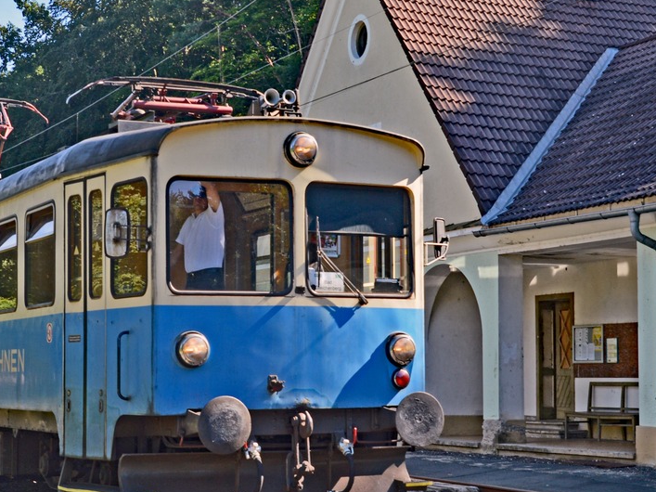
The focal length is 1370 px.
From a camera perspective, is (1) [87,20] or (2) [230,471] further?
(1) [87,20]

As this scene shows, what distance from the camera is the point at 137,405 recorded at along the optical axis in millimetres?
9557

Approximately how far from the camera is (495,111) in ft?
71.5

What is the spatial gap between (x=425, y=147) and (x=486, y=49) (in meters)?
2.36

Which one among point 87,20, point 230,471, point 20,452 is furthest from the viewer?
point 87,20

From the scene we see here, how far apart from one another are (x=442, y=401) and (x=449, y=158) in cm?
425

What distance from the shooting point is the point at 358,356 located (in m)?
10.1

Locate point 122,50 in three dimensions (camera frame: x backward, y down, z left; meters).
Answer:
(-53.95, -7.70, 8.08)

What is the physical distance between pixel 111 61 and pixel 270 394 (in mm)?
45714

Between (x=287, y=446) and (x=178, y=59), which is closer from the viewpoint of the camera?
(x=287, y=446)

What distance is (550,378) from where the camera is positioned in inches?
909

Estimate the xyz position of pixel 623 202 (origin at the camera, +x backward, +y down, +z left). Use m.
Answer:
(-17.25, -0.54, -3.73)

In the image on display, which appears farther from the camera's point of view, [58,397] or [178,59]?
[178,59]

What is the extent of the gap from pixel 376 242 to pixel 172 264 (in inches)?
64.7

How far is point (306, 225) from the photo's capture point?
9.99 metres

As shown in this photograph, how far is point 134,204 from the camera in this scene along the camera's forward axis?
32.4ft

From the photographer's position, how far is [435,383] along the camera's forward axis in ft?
75.2

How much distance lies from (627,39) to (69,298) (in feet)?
54.2

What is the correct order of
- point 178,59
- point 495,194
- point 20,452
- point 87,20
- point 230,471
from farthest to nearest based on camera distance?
1. point 87,20
2. point 178,59
3. point 495,194
4. point 20,452
5. point 230,471

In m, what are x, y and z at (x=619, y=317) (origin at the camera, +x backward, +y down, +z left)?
(-21.15, 1.11, -4.51)

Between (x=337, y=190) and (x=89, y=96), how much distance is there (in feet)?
140

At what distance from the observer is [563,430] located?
20849mm

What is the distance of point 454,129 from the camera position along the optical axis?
21.2m
